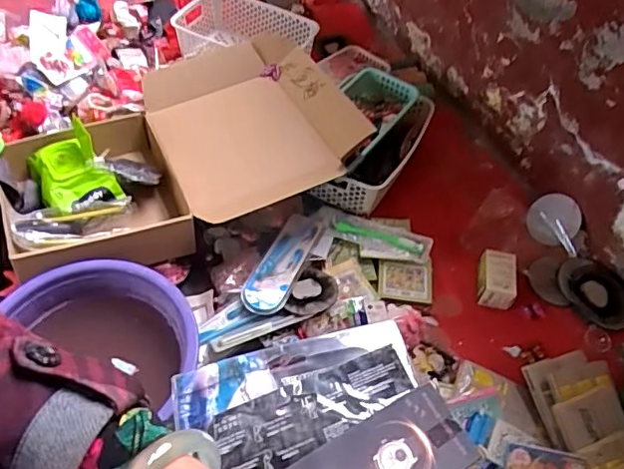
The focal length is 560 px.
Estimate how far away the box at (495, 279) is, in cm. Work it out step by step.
Edge pixels: (497, 250), (497, 309)
Real size ≈ 9.9 cm
Size in pixels = 309 - 250 = 59 px
Depth = focal length × real size / size in pixels = 560 × 9.9 / 59 = 94.0 cm
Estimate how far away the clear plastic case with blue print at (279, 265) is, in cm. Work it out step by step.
Edge pixels: (313, 215), (258, 315)
Real size ≈ 18.7 cm
Size in pixels = √((313 - 258)² + (315 - 215)²) = 114 px
Depth = focal length × real size / size in pixels = 560 × 18.7 / 114 = 91.9 cm
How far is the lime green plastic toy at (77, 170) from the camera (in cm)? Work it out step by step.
Edge pixels: (72, 116), (123, 200)
Real size ≈ 16.8 cm
Size in pixels = √((123 - 72)² + (200 - 116)²) = 98 px
Depth = focal length × real size / size in pixels = 560 × 16.8 / 98 = 96.0 cm
